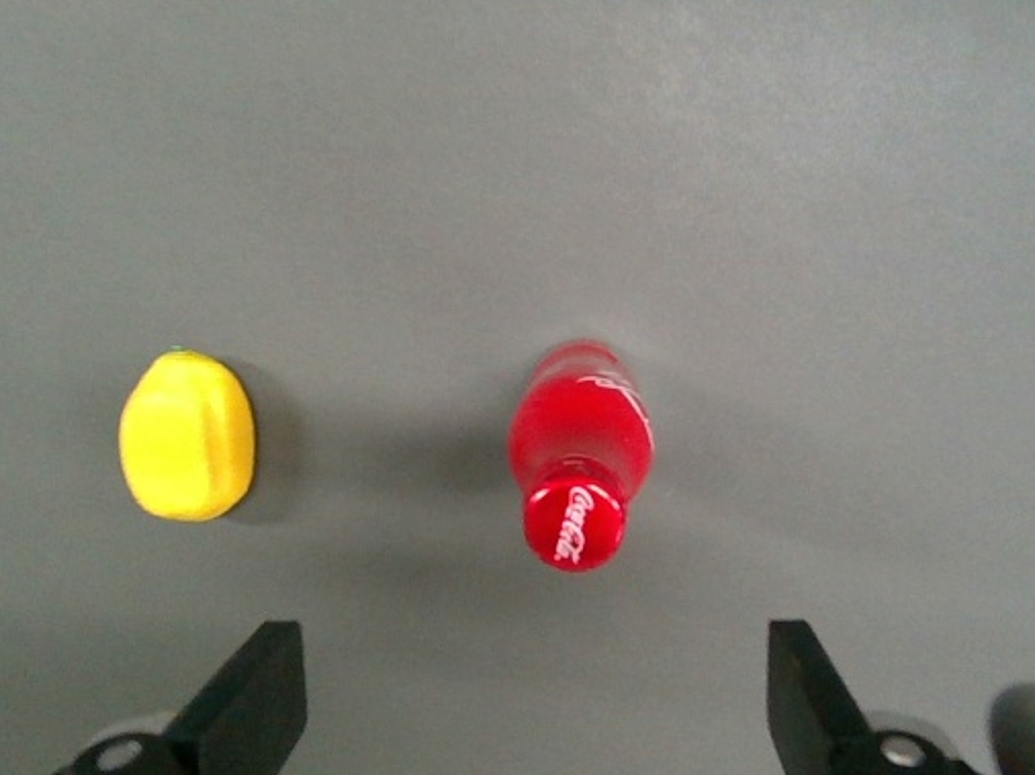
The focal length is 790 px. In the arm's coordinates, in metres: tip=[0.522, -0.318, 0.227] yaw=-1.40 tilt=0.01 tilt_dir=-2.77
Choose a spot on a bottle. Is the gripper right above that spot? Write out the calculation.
Bottle: at (577, 436)
Spot straight below the gripper: (538, 546)
Gap right in the image ≈ 0.011 m
Gap up in the image ≈ 0.020 m
Image right, in the arm's axes = (cos(yaw), sin(yaw)) = (cos(-1.40), sin(-1.40)) = (0.170, -0.985)
Image up, in the arm's axes = (-sin(yaw), cos(yaw)) = (0.985, 0.170)
Move = gap right × image right + gap up × image up = 0.011 × (0.170, -0.985) + 0.020 × (0.985, 0.170) = (0.022, -0.007) m
Goal = tip + move = (0.522, -0.318) + (0.022, -0.007) = (0.544, -0.325) m
Length of the move = √(0.022² + (-0.007)²) = 0.023 m
Lined up (within 0.02 m)? 0.023 ≥ 0.02, so no
